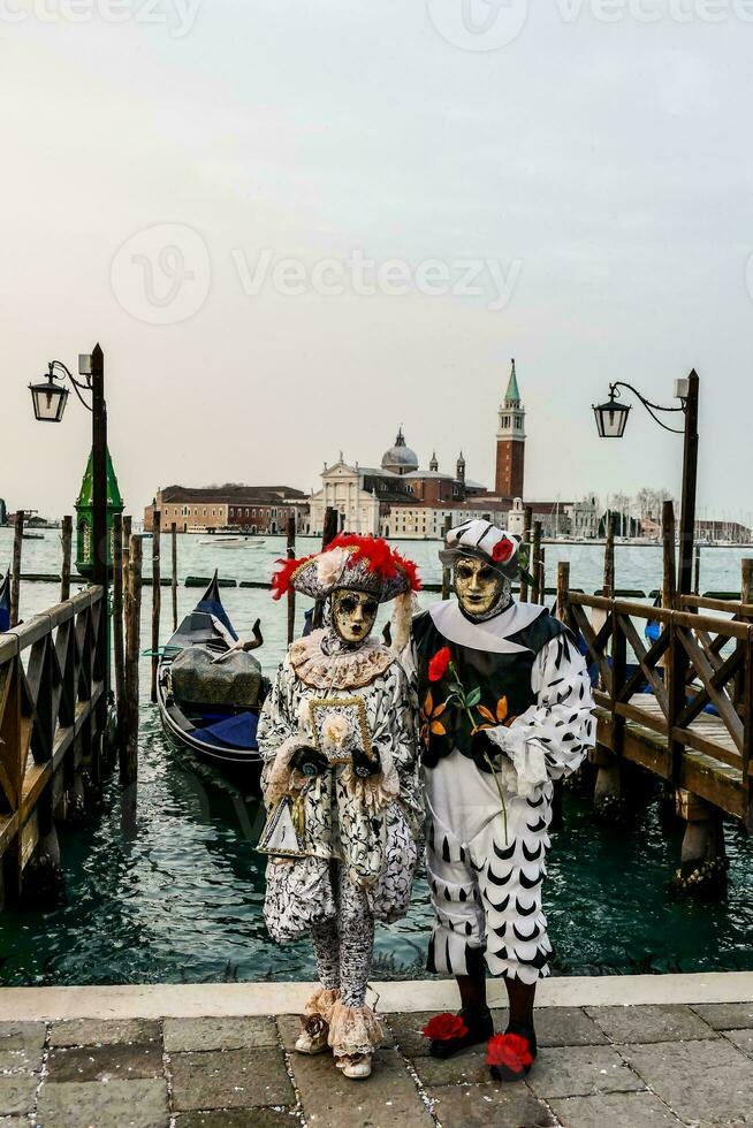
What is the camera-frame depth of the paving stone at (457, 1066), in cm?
281.1
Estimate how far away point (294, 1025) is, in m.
3.004
